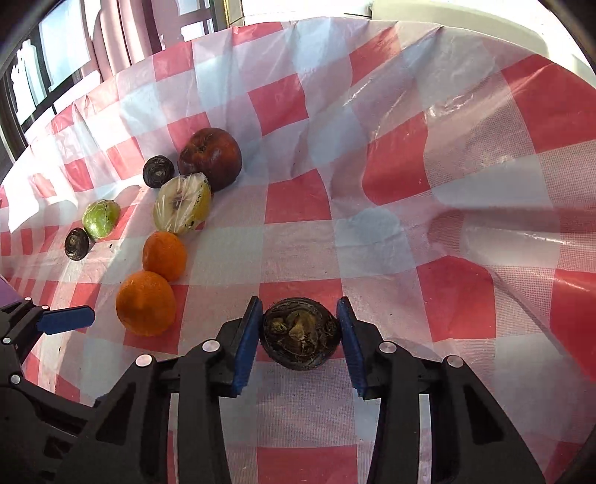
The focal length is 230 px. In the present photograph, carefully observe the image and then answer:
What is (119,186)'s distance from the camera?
25.1 centimetres

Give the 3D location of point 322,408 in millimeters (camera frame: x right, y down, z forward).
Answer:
(13, 92, 108)

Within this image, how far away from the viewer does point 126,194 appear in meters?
0.247

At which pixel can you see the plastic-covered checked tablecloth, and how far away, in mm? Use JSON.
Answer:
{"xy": [447, 156], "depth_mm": 85}

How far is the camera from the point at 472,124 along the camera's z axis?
7.0 cm

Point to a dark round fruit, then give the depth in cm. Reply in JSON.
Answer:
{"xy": [300, 333], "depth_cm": 9.5}

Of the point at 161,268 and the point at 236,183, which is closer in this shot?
the point at 161,268

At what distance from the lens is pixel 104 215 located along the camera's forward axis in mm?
197

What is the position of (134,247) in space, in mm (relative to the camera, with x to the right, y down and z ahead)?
(-167, 0, 189)

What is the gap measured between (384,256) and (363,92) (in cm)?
12.5

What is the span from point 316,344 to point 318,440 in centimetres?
6.6

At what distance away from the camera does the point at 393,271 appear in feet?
0.512

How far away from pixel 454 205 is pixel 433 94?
0.226 feet

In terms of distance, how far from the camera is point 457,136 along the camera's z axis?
79mm

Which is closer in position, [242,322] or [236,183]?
[242,322]

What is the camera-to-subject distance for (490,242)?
3.13 inches

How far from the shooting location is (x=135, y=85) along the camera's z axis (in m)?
0.162

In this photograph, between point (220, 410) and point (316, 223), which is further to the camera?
point (316, 223)

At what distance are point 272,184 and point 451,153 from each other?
17.3 cm
